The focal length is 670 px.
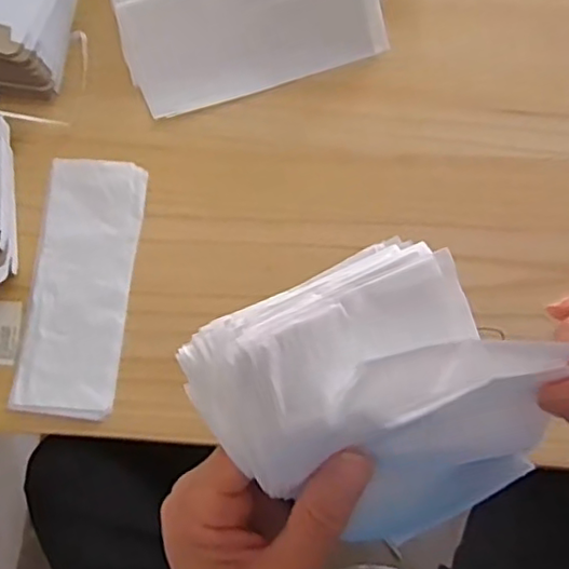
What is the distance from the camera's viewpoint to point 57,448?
60.2 cm

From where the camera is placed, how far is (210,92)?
0.679m

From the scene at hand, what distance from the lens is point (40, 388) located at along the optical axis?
0.584 meters

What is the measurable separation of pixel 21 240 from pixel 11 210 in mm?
30

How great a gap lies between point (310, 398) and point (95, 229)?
45.2 centimetres

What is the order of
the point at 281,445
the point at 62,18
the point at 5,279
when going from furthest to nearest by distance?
the point at 62,18 > the point at 5,279 > the point at 281,445

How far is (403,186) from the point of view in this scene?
0.675 metres

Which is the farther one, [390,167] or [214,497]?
[390,167]

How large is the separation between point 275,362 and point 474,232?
477 millimetres

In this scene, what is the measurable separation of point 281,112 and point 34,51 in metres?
0.255

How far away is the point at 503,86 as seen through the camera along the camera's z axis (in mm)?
701

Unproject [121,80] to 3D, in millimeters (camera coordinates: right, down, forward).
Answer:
(-171, -214, 677)

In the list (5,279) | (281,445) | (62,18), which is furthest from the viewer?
(62,18)

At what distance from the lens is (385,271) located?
24.1 cm

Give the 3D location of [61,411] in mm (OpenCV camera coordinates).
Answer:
(-198, 111, 580)

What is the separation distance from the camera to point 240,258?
63.7 cm

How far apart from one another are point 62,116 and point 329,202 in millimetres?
285

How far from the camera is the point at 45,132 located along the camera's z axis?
0.645m

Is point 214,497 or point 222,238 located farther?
point 222,238

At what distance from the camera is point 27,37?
2.085 feet

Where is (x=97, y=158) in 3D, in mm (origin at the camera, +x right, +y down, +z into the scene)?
(-188, -127, 650)

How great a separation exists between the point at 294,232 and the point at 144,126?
18.9 cm

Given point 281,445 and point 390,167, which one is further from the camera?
point 390,167
